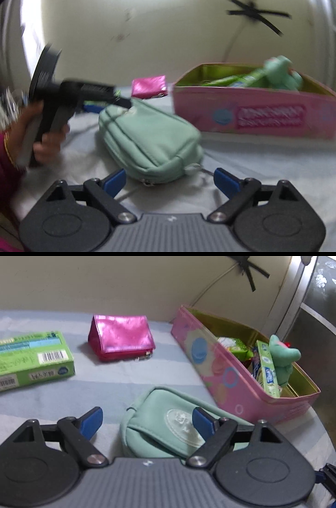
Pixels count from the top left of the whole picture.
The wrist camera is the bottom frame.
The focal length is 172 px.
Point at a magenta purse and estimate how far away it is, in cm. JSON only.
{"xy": [121, 341], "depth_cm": 23.9}
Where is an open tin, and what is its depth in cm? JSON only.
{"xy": [239, 383], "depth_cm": 19.4}
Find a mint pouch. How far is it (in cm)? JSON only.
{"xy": [163, 424], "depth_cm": 14.7}
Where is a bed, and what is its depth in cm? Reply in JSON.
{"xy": [128, 373], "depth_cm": 23.0}
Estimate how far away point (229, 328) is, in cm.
43.6
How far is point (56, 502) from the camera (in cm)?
3.6
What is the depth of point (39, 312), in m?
0.310
